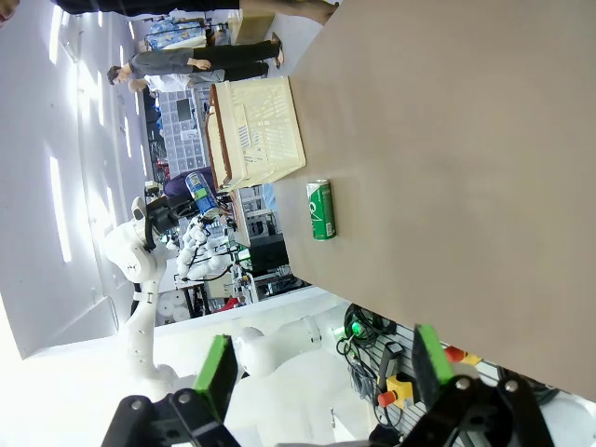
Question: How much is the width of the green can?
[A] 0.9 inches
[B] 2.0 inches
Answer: B

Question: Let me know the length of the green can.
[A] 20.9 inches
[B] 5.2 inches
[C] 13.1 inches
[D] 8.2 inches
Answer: B

